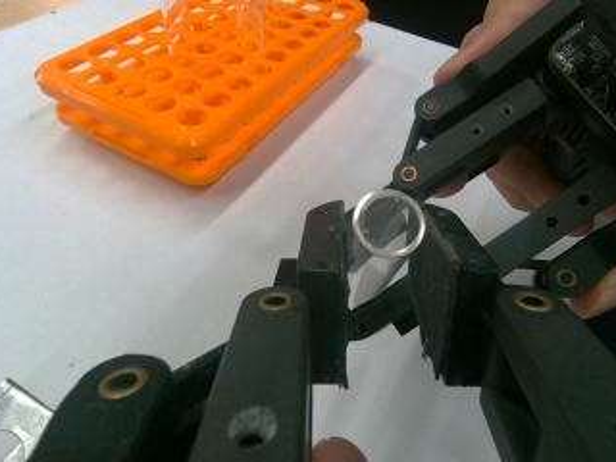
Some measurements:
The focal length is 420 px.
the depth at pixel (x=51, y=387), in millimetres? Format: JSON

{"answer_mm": 190}

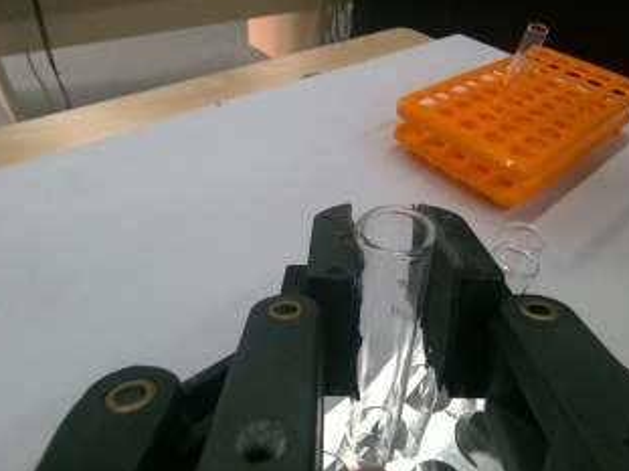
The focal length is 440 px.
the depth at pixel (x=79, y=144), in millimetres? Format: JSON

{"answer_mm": 398}

